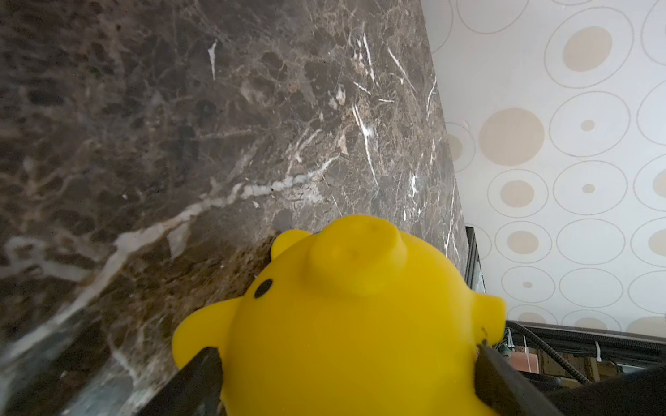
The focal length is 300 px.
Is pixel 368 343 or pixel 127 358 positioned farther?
pixel 127 358

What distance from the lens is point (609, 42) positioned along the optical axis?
15.95 inches

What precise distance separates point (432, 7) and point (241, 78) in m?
0.463

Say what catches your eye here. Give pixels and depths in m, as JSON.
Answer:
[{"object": "yellow pig", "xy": [363, 334], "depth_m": 0.083}]

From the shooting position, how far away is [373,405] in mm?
75

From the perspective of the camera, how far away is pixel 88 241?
9.9 centimetres

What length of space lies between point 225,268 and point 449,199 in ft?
1.413

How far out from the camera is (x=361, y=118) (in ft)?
0.831

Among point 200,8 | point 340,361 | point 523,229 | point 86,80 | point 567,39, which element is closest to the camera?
point 340,361

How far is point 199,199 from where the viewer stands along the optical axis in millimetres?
130

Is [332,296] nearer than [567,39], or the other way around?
[332,296]

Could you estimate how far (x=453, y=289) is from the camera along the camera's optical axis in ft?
0.325

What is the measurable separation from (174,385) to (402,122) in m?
0.313

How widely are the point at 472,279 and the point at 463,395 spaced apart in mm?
589

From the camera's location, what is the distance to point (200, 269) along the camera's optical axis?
13.0 cm

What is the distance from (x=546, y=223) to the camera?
1.911 ft

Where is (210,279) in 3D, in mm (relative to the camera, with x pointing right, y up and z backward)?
(-52, -29, -133)

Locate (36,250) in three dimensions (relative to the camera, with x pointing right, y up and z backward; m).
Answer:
(-0.084, -0.011, -0.090)
